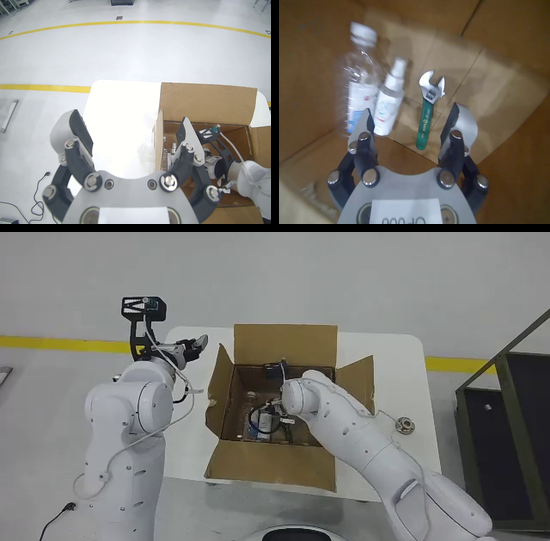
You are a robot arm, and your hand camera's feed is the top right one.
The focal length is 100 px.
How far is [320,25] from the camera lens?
101 millimetres

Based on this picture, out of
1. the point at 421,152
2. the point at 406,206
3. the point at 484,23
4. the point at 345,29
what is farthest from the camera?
the point at 421,152

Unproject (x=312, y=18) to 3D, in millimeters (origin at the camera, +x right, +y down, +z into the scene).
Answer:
(-102, -93, 91)

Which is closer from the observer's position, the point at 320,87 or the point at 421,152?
the point at 320,87

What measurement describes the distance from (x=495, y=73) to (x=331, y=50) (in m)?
0.22

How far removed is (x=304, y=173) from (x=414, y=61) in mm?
222

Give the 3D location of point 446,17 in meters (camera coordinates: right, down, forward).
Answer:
(0.034, -0.086, 0.090)

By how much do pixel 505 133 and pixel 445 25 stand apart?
0.18 meters

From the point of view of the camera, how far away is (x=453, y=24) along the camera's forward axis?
0.321 ft

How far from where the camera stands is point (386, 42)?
0.495 feet

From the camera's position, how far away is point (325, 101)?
0.505 ft

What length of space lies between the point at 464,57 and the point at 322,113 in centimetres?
23.0

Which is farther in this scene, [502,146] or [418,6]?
[502,146]

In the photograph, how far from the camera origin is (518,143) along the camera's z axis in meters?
0.13

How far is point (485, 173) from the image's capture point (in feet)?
0.53

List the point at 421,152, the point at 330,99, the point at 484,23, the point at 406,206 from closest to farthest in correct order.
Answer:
the point at 406,206 < the point at 484,23 < the point at 330,99 < the point at 421,152

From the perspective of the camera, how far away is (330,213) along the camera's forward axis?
10.6 cm

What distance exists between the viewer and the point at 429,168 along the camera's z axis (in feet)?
0.66

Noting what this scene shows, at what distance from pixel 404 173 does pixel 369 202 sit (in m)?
0.14

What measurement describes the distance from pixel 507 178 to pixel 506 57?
0.16 meters

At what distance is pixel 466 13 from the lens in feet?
0.23

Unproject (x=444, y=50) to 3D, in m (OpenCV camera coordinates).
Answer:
(0.045, -0.079, 0.134)

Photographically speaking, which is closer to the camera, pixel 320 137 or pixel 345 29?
pixel 345 29
